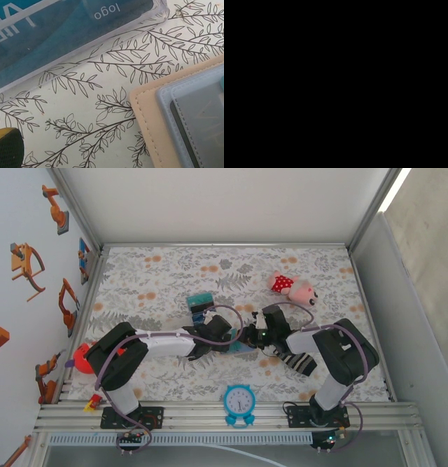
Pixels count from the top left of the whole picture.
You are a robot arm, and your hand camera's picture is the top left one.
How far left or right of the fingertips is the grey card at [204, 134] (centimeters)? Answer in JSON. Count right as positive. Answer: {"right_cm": 3.2}
